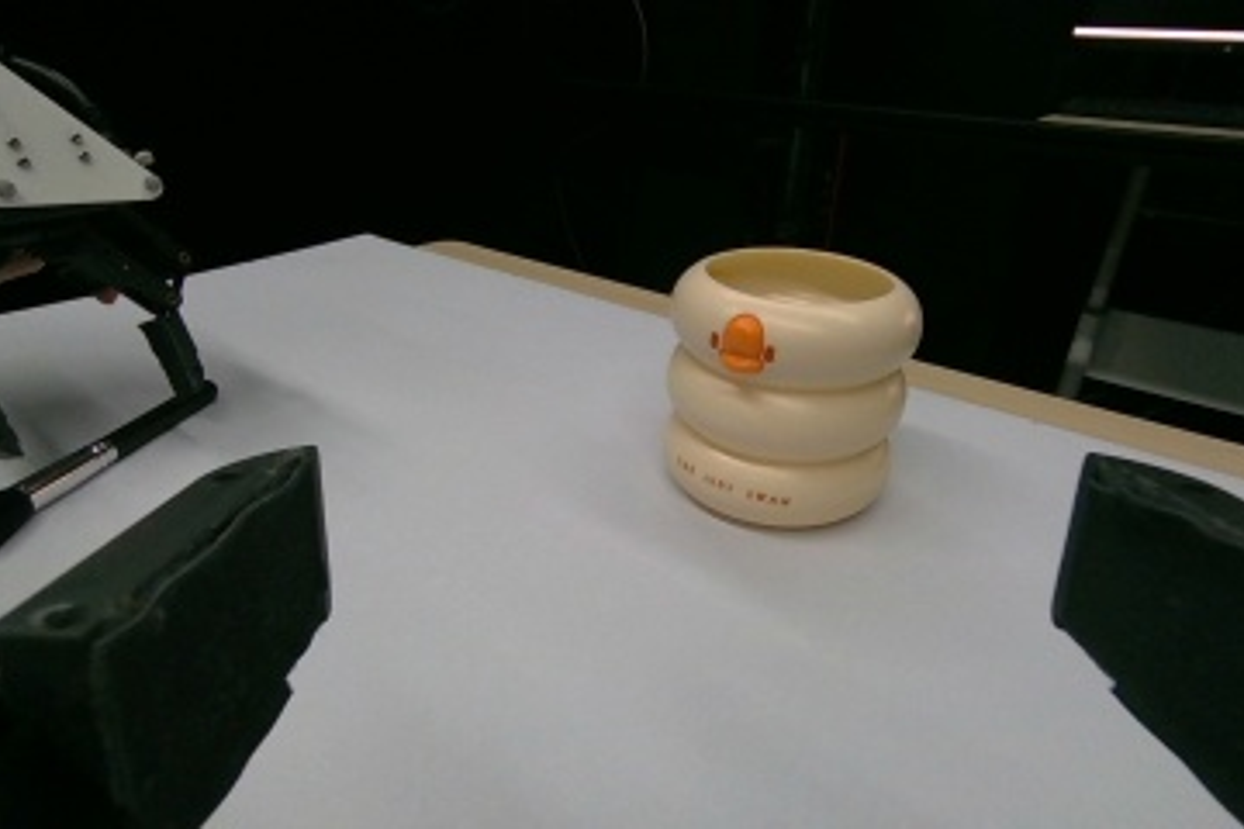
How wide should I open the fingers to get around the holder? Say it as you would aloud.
Nine centimetres

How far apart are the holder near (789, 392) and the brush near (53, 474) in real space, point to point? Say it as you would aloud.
Thirty-one centimetres

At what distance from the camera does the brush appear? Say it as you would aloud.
Thirty-two centimetres

